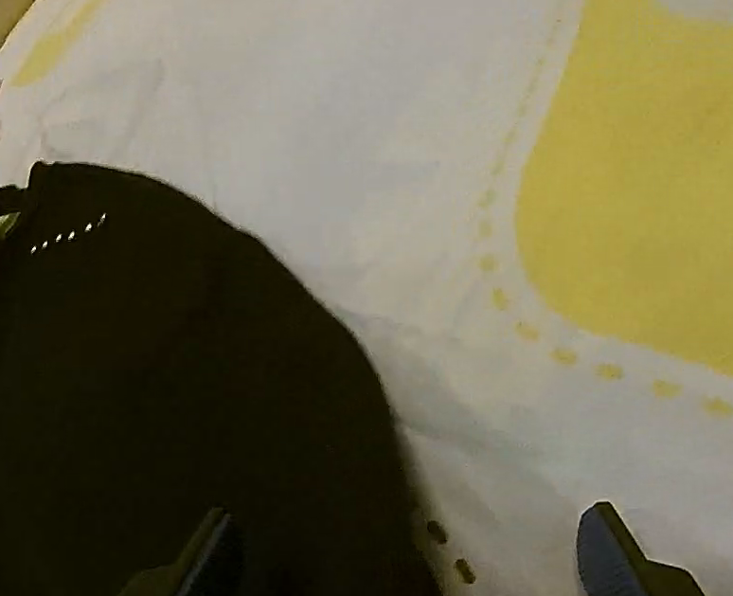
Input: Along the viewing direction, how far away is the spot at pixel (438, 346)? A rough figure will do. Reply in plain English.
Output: About 15 cm from the camera.
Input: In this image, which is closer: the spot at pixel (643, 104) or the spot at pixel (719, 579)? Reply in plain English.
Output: I'd say the spot at pixel (719, 579).
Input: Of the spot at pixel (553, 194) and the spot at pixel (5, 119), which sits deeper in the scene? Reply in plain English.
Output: The spot at pixel (5, 119) is more distant.
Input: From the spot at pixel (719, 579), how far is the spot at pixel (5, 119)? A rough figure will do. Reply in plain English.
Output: Around 76 cm, point to point.
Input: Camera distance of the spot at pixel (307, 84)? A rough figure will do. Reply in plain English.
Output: Estimated at 24 cm.
